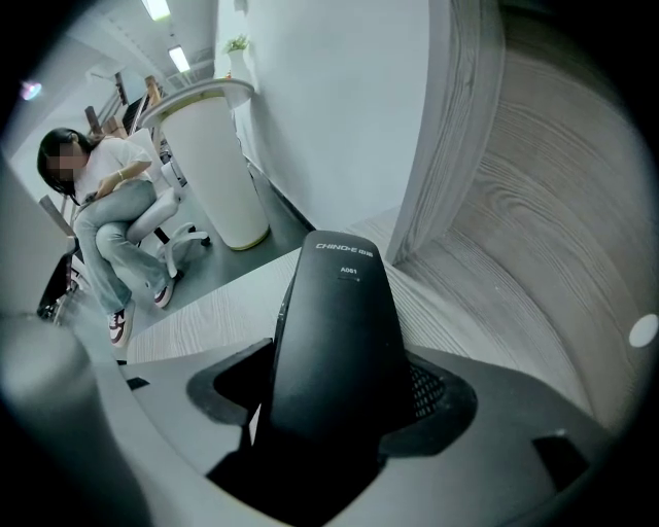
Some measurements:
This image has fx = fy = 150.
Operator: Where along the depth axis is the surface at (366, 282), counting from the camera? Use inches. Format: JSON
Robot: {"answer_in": 3.6}
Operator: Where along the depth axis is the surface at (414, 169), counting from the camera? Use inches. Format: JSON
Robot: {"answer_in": 3.2}
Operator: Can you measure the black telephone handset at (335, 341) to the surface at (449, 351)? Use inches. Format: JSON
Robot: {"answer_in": 4.1}
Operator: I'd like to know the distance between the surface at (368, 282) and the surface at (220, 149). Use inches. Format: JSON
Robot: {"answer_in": 28.4}
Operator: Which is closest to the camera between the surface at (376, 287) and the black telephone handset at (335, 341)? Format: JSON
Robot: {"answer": "black telephone handset at (335, 341)"}
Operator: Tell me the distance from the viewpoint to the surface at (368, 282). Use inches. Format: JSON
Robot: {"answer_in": 3.7}
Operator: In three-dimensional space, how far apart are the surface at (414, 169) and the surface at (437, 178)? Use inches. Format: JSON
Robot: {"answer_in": 0.9}
